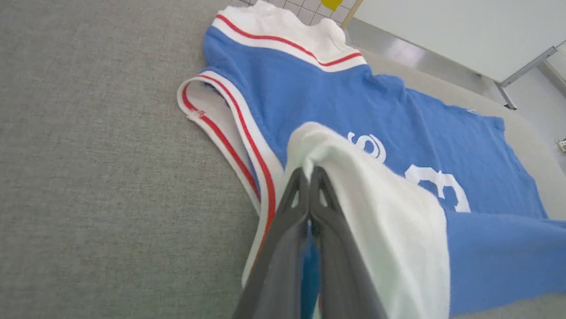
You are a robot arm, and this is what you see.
the spot at pixel (417, 45)–the spot at pixel (406, 39) distance (m) ... 0.081
Distance (the spot at pixel (206, 268), the spot at pixel (153, 23)) (m) ... 0.192
the spot at pixel (497, 301) range from camera (m) ... 0.207
the spot at pixel (153, 23) to the spot at pixel (248, 240) depth separation (m) ... 0.054
viewer distance to the spot at pixel (406, 39) (m) ... 1.078
